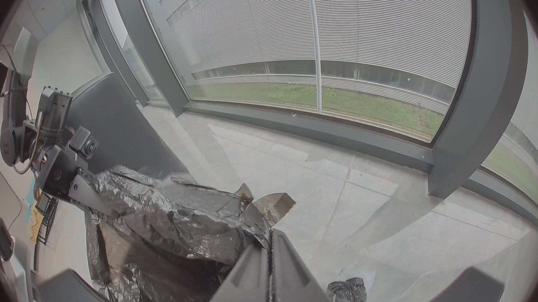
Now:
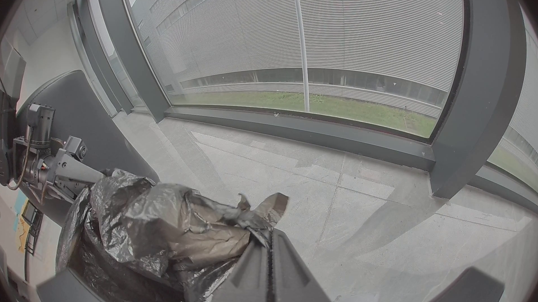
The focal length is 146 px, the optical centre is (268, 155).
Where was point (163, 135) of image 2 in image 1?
[183, 129]
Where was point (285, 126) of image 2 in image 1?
[300, 125]
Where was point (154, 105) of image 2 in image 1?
[173, 100]
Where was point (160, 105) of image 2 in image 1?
[179, 99]
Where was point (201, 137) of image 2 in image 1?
[221, 132]
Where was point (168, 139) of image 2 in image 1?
[188, 134]
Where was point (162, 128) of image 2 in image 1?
[182, 122]
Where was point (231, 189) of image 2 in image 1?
[248, 183]
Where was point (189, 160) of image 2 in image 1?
[212, 154]
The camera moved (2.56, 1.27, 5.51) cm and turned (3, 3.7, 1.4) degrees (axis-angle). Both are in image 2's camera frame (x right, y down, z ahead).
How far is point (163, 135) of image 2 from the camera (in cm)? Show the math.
Match in image 1: (183, 129)
Lens distortion: too large to triangulate
Depth by eye ~ 71.9 cm
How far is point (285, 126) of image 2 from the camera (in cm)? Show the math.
Match in image 1: (300, 125)
Lens distortion: small
Without the rotation = (300, 125) rotated by (-3, -3.7, -1.4) degrees = (289, 133)
Parallax in y = 133 - 126 = 7 px, too small to triangulate
Depth by eye ~ 45.8 cm
